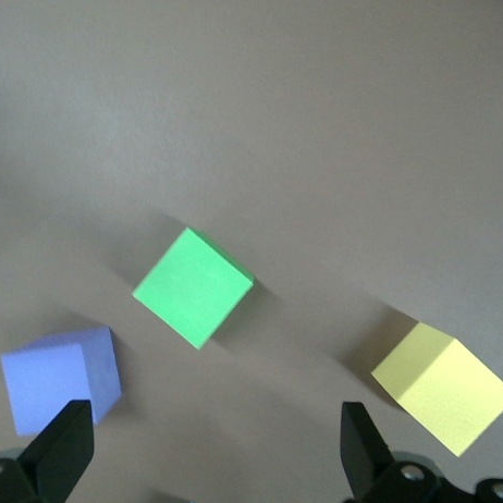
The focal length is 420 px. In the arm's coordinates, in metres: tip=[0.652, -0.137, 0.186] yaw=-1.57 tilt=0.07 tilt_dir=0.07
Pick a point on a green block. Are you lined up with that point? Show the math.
Green block: at (197, 283)
Going straight down, the gripper lands at: (232, 334)
Error right in the image ≈ -0.021 m
Error up in the image ≈ 0.047 m
Image right, in the arm's axes = (cos(yaw), sin(yaw)) = (cos(-1.57), sin(-1.57)) = (0.001, -1.000)
Image up, in the arm's axes = (-sin(yaw), cos(yaw)) = (1.000, 0.001)
Move = error right * image right + error up * image up = -0.021 * (0.001, -1.000) + 0.047 * (1.000, 0.001) = (0.047, 0.021) m
New position = tip + move = (0.652, -0.137) + (0.047, 0.021) = (0.699, -0.116) m
Distance to move = sqrt(0.047^2 + 0.021^2) = 0.051 m
Lined up (within 0.02 m)? 0.051 >= 0.02, so no
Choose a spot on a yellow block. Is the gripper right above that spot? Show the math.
Yellow block: at (431, 375)
Going straight down, the gripper lands at: (232, 334)
Error right in the image ≈ 0.140 m
Error up in the image ≈ -0.019 m
Image right, in the arm's axes = (cos(yaw), sin(yaw)) = (cos(-1.57), sin(-1.57)) = (0.001, -1.000)
Image up, in the arm's axes = (-sin(yaw), cos(yaw)) = (1.000, 0.001)
Move = error right * image right + error up * image up = 0.140 * (0.001, -1.000) + (-0.019) * (1.000, 0.001) = (-0.019, -0.140) m
New position = tip + move = (0.652, -0.137) + (-0.019, -0.140) = (0.633, -0.277) m
Distance to move = sqrt((-0.019)^2 + (-0.140)^2) = 0.141 m
Lined up (within 0.02 m)? 0.141 >= 0.02, so no
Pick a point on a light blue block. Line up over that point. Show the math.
Light blue block: at (57, 369)
Going straight down, the gripper lands at: (232, 334)
Error right in the image ≈ -0.123 m
Error up in the image ≈ -0.012 m
Image right, in the arm's axes = (cos(yaw), sin(yaw)) = (cos(-1.57), sin(-1.57)) = (0.001, -1.000)
Image up, in the arm's axes = (-sin(yaw), cos(yaw)) = (1.000, 0.001)
Move = error right * image right + error up * image up = -0.123 * (0.001, -1.000) + (-0.012) * (1.000, 0.001) = (-0.012, 0.123) m
New position = tip + move = (0.652, -0.137) + (-0.012, 0.123) = (0.640, -0.014) m
Distance to move = sqrt((-0.012)^2 + 0.123^2) = 0.124 m
Lined up to begin with (within 0.02 m)? 0.124 >= 0.02, so no
